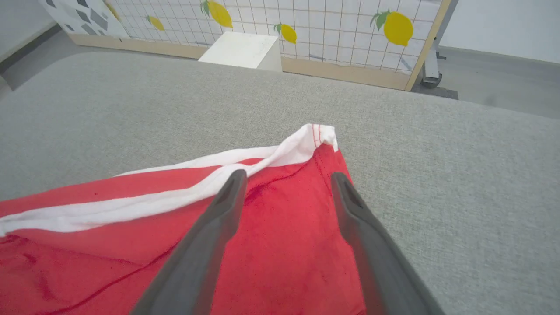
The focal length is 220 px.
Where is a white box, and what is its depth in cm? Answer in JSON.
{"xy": [240, 50], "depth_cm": 72.8}
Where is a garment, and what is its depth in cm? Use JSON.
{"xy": [284, 227], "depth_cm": 15.6}
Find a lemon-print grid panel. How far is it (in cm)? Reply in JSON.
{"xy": [350, 30], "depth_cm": 64.5}
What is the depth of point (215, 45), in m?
0.765
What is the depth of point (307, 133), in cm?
16.9
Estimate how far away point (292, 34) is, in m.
0.726
